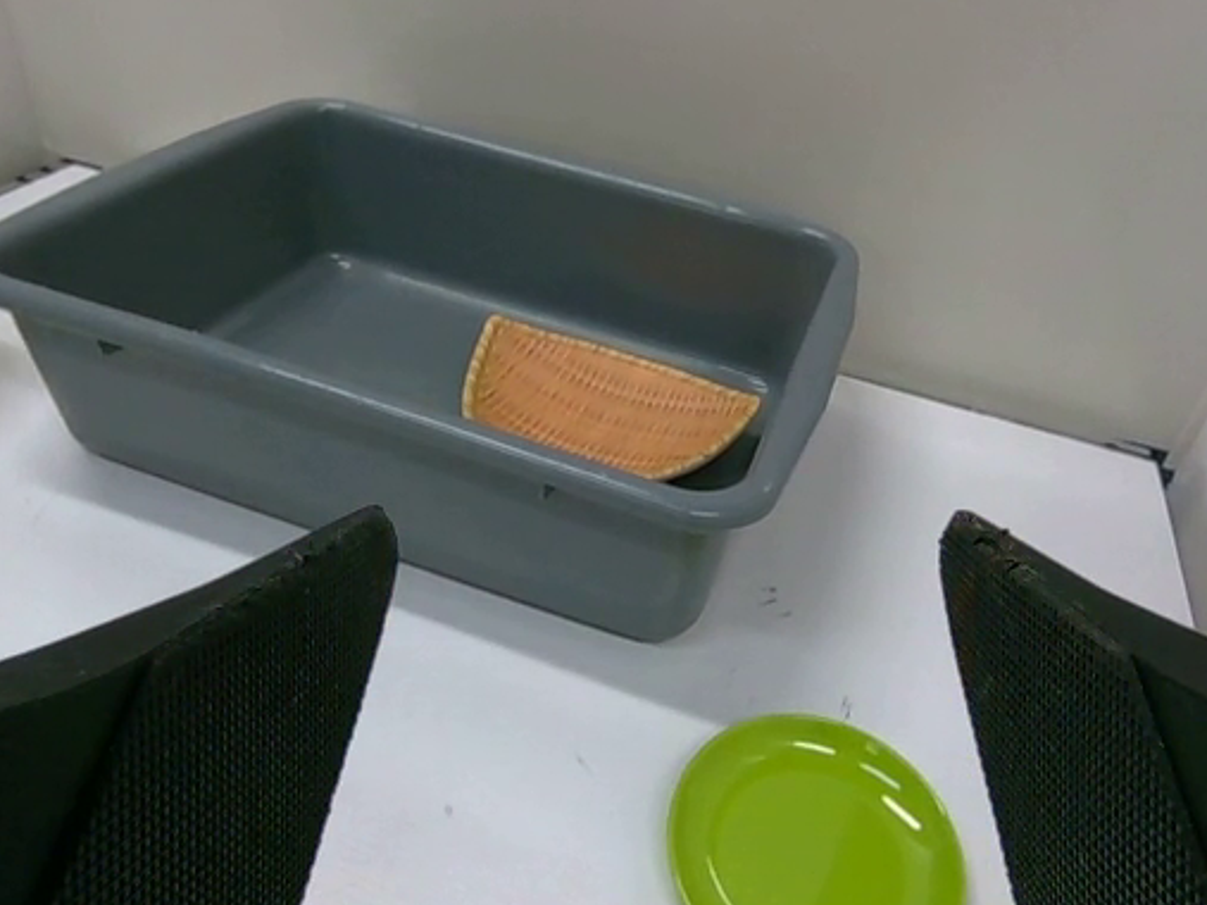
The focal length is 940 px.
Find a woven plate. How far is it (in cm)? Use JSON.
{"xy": [605, 401], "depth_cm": 71.7}
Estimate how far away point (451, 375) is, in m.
0.752
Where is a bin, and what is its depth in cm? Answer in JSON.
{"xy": [789, 453], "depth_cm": 50.7}
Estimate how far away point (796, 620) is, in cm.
60.2
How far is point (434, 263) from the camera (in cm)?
84.3
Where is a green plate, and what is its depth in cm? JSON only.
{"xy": [817, 853], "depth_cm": 47.3}
